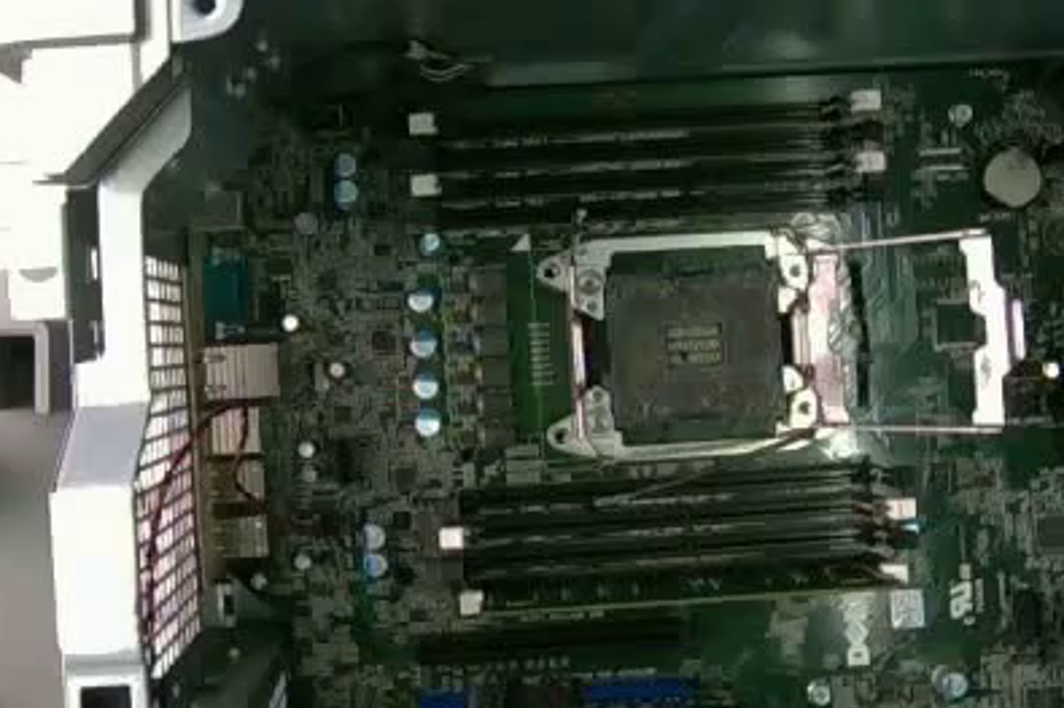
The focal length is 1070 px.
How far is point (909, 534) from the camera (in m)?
0.350
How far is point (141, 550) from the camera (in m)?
0.212
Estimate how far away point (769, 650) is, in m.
0.362
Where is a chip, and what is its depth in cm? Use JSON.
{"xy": [693, 313], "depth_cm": 36.2}
